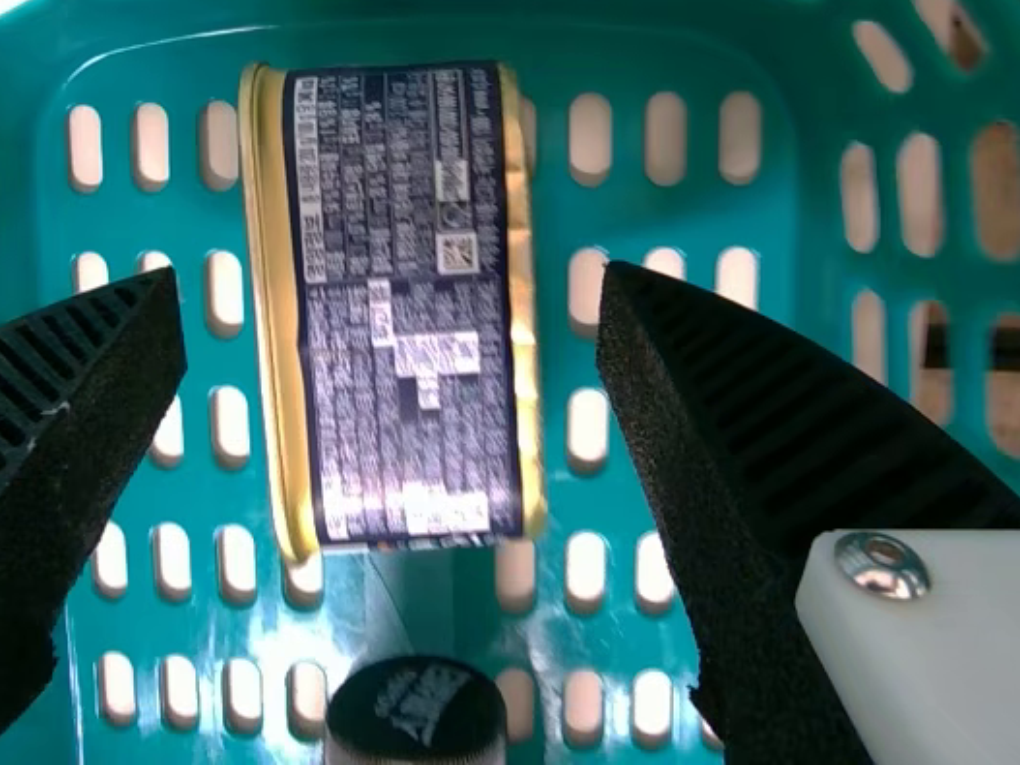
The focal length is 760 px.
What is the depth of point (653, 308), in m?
0.12
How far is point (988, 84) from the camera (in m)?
0.12
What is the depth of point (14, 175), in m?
0.19
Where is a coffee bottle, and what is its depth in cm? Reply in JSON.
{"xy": [415, 717], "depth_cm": 17.9}
